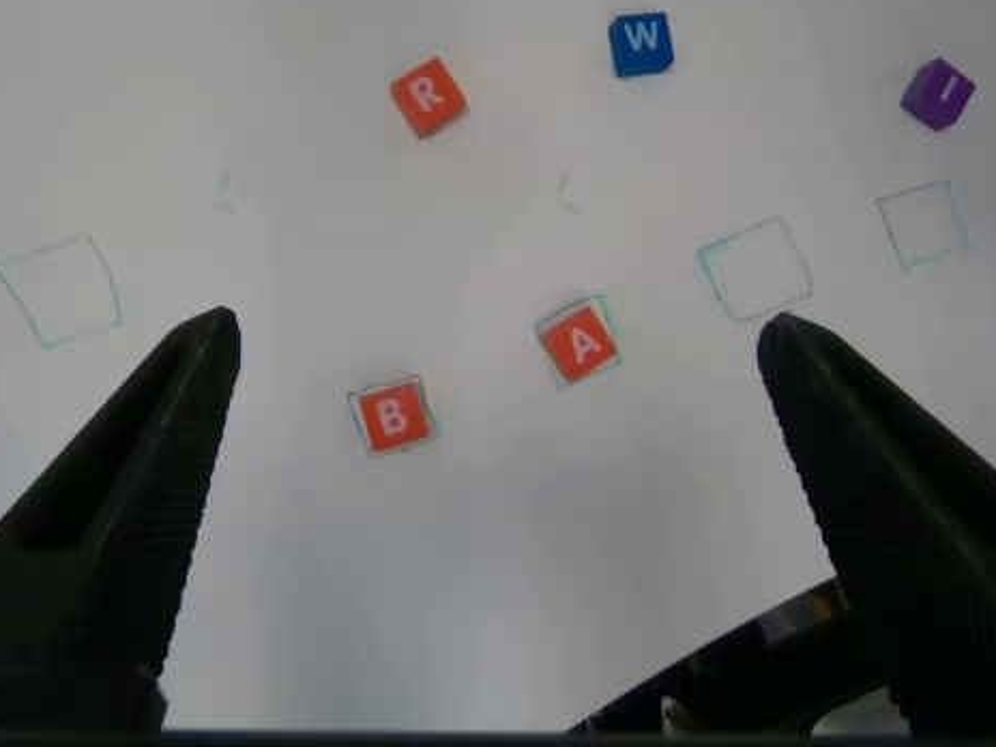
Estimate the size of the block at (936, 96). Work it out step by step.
True size ≈ 3.3 cm
Endpoints: (921, 119), (955, 70)
Size in the image = √((955 − 921)² + (119 − 70)²) = 60 px
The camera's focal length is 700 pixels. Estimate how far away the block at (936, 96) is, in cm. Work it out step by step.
Distance from the camera = focal length × true size / size in the image = 700 × 3.3 / 60 = 38.5 cm
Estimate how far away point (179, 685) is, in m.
0.350
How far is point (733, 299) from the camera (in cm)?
40.1
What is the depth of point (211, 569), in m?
0.355
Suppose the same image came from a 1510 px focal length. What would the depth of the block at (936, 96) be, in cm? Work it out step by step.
Distance from the camera = focal length × true size / size in the image = 1510 × 3.3 / 60 = 83.0 cm
